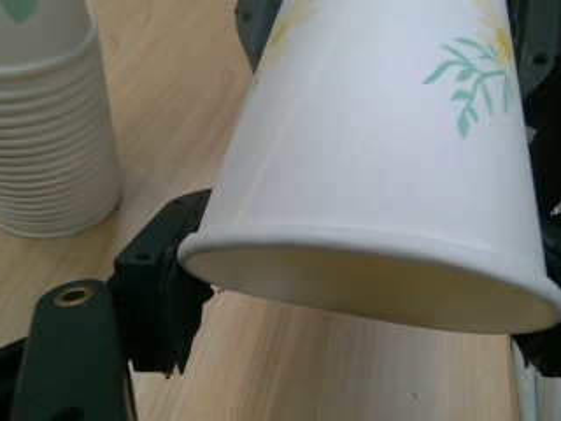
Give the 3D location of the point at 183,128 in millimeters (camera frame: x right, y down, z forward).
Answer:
(-71, -60, 283)

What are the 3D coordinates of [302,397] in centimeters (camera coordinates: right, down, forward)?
(1.1, 9.2, 18.7)

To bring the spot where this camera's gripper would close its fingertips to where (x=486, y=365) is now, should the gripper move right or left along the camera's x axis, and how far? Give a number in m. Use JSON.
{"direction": "right", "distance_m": 0.105}

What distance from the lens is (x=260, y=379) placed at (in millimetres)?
188

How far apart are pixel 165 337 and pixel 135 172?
0.196 m

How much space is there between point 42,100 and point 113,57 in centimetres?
19.1

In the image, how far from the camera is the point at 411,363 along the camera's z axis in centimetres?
20.8

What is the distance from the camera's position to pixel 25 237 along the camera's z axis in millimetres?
209

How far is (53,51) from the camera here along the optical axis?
0.470ft

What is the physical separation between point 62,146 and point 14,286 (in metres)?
0.078

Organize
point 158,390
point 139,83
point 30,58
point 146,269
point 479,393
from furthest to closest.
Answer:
point 139,83, point 479,393, point 158,390, point 30,58, point 146,269

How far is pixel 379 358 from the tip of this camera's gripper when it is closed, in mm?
127

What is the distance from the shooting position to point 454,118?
5.7cm

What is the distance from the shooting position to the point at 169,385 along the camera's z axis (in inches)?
7.06

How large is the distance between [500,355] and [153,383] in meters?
0.198

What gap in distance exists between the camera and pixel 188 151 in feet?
0.888

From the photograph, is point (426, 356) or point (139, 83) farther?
point (139, 83)

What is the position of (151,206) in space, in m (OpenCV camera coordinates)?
(-0.079, -0.003, 0.237)

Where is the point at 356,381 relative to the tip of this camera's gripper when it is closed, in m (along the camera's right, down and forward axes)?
(0.024, 0.083, 0.085)

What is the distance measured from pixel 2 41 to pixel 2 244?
11.7 centimetres

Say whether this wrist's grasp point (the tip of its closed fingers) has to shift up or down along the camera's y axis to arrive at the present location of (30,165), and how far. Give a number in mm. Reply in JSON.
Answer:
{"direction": "up", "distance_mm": 26}

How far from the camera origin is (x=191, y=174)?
0.848 ft

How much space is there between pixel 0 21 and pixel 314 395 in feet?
0.649

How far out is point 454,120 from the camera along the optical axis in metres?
0.057

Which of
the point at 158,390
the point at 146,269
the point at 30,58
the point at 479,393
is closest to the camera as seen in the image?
the point at 146,269

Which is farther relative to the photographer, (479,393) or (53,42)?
(479,393)

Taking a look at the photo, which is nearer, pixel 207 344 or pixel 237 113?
pixel 207 344
